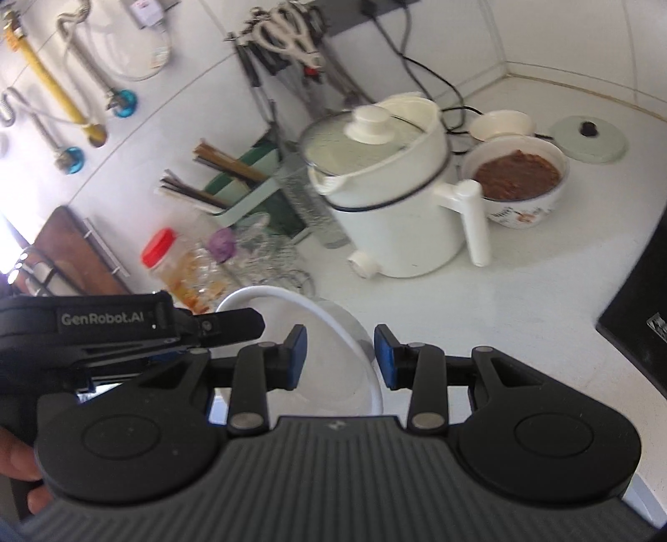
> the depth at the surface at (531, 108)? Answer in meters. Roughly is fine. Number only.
0.52
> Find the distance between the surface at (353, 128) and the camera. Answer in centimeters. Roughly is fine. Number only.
33
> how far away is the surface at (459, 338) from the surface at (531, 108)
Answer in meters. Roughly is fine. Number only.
0.55
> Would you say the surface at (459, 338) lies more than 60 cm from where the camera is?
No.
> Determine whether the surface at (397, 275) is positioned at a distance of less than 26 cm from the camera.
No.
